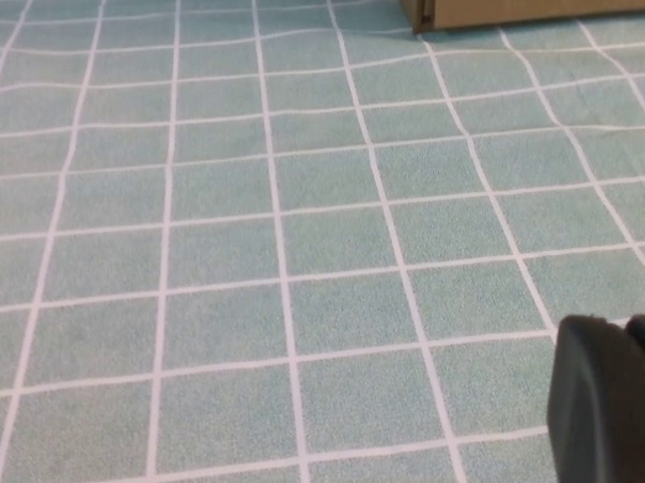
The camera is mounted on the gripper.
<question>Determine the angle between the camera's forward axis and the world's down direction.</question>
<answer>46°</answer>
